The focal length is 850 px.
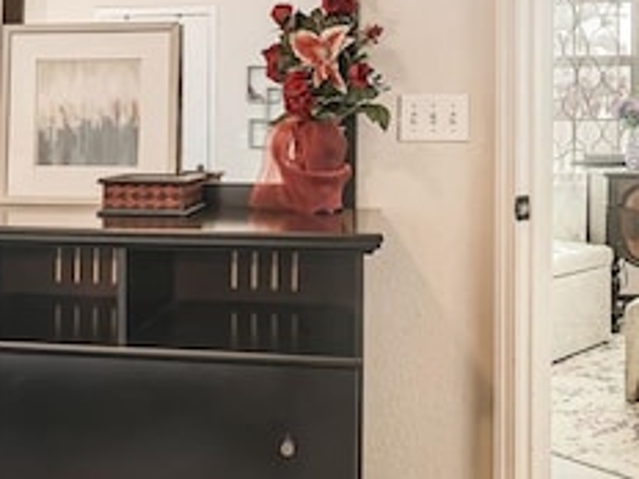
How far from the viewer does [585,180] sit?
205 inches

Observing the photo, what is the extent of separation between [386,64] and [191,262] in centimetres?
70

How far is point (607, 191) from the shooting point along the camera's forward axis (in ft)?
16.4

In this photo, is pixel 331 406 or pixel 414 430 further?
pixel 414 430

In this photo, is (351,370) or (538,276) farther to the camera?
(538,276)

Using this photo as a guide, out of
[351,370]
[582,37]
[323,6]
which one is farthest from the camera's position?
[582,37]

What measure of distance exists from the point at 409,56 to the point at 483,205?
16.3 inches

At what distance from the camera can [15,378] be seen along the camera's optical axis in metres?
1.70

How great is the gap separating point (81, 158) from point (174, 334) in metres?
0.62

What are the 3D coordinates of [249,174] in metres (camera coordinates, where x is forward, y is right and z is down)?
(2.17, -0.19, -0.17)

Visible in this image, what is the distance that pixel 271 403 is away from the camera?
66.1 inches

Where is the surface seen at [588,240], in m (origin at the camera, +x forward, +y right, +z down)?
(5.22, 1.55, -0.02)

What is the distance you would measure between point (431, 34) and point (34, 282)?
1175 millimetres

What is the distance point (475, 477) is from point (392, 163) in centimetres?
81

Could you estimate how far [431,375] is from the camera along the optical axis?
7.33ft

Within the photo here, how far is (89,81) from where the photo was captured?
83.3 inches

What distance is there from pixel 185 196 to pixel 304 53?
0.43m

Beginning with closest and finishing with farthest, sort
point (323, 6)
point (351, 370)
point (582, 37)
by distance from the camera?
1. point (351, 370)
2. point (323, 6)
3. point (582, 37)

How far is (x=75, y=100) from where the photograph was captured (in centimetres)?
212

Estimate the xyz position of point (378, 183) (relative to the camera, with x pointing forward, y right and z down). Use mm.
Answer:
(2188, 144, -150)

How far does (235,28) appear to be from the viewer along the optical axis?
2135mm

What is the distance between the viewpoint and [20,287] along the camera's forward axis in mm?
2086

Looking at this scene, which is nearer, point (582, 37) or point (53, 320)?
point (53, 320)
